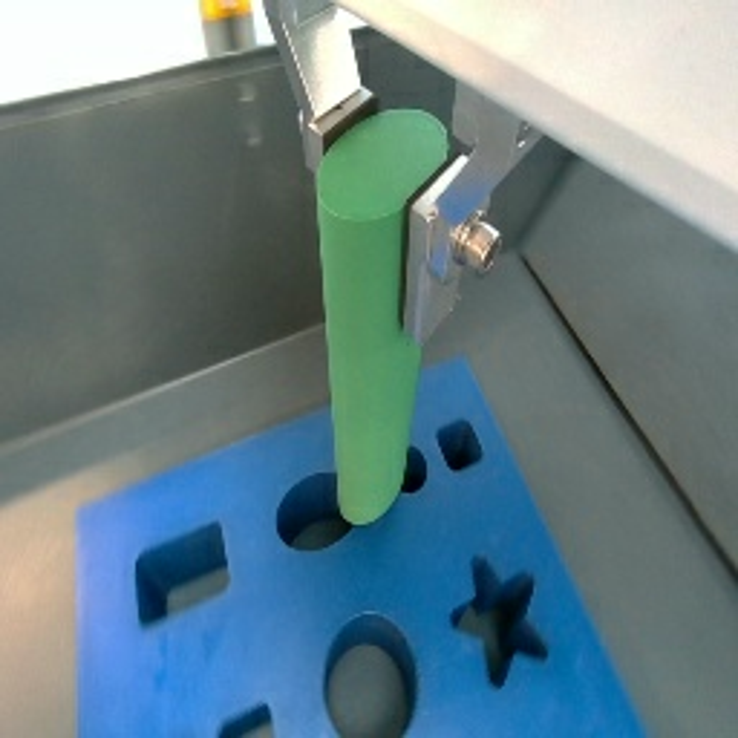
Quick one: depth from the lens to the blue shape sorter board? about 22.2 cm
